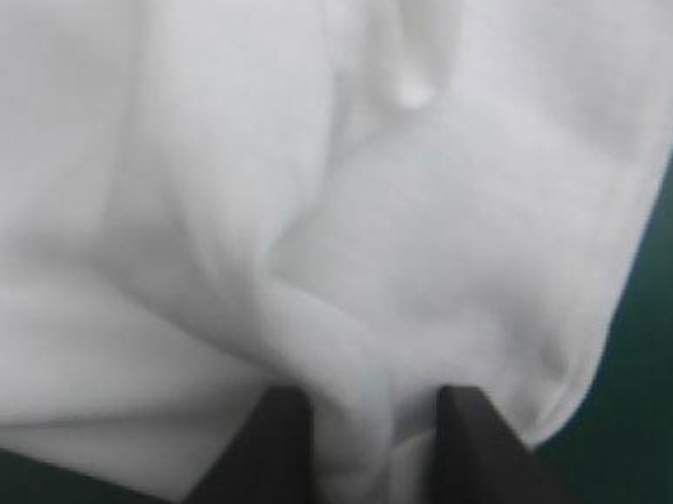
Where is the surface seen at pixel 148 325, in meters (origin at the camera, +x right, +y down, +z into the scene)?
(-0.026, 0.010, 0.119)

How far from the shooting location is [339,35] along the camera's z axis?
10.8 cm

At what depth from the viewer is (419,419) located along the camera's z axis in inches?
4.67

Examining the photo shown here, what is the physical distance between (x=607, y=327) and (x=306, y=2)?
0.058 metres

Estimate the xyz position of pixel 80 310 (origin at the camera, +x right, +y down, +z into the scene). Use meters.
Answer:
(-0.035, 0.008, 0.119)

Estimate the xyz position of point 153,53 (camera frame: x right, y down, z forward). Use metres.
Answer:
(-0.023, -0.025, 0.107)

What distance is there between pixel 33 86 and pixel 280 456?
5.9 centimetres

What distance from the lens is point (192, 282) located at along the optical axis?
11.2 cm

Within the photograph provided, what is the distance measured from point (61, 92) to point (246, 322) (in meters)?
0.039

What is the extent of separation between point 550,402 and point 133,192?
6.2cm

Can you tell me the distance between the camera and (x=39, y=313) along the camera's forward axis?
119 millimetres

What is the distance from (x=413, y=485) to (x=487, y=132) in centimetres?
5.0

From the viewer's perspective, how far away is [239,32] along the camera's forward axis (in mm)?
106

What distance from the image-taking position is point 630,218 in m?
0.112

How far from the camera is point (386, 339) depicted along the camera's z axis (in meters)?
0.116

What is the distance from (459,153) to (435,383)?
1.24 inches

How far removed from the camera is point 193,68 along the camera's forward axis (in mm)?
106

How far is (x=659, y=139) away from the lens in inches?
4.32
